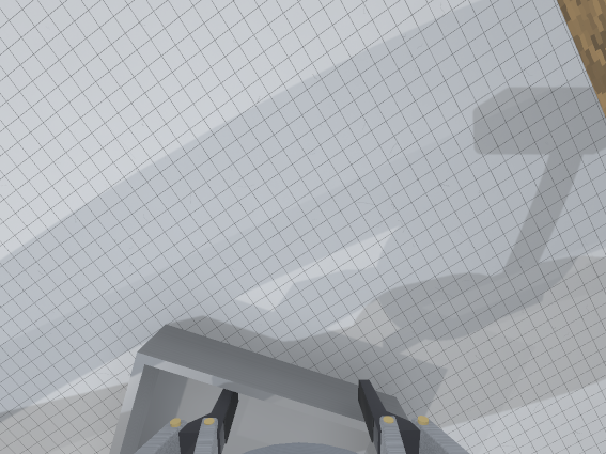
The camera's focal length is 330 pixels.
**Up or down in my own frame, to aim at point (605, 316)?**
Head up to aim at point (605, 316).

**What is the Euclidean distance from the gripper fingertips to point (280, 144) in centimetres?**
I estimate 13.7 cm.

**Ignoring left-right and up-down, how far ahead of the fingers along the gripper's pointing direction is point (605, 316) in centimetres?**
Around 3.0 cm forward.

